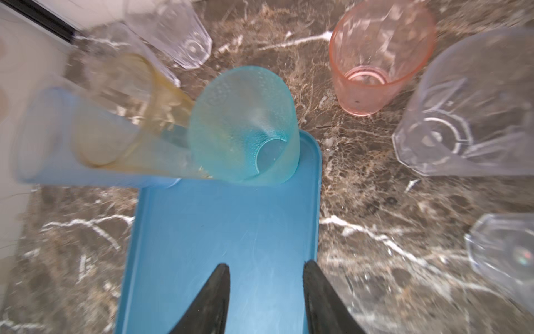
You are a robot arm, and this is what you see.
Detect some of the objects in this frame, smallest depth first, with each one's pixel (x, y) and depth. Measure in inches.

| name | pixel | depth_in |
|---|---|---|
| blue tray | [266, 236] | 8.8 |
| clear plastic cup | [173, 27] | 9.6 |
| clear plastic cup | [116, 39] | 15.6 |

